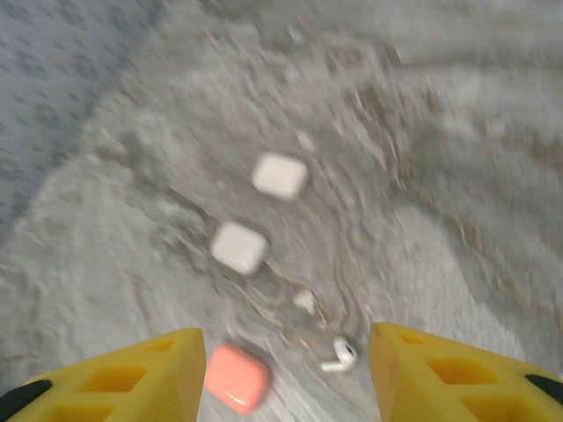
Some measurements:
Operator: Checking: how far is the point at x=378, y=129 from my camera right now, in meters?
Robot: 0.358m
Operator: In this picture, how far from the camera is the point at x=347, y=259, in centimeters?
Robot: 31.7cm
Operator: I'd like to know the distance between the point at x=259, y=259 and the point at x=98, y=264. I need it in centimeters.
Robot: 24.5cm
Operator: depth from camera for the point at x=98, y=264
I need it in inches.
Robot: 17.8in
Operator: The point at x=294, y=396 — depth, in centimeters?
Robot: 28.9cm
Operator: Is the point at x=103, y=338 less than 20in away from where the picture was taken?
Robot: Yep
